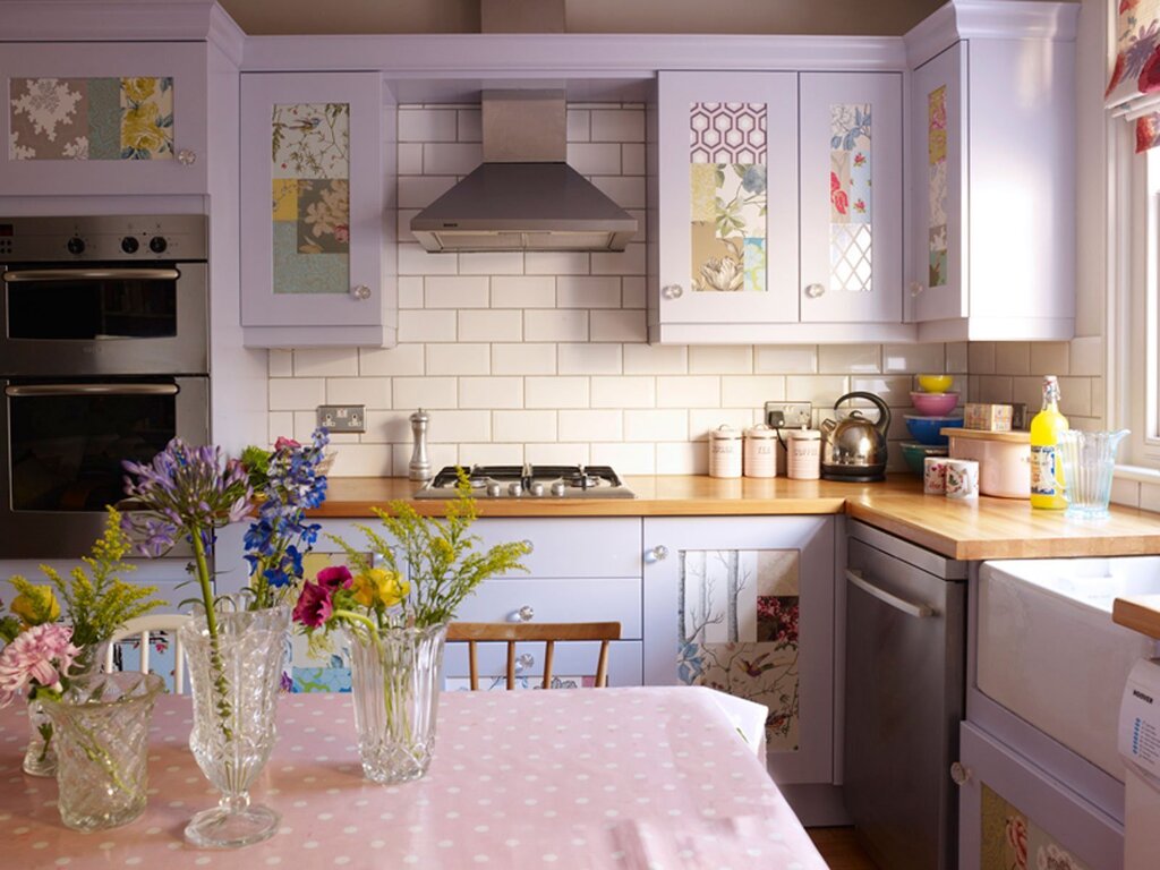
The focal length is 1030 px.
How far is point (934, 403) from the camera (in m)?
3.352
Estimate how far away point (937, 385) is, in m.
3.355
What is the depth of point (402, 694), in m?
1.217
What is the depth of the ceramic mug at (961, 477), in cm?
282.0
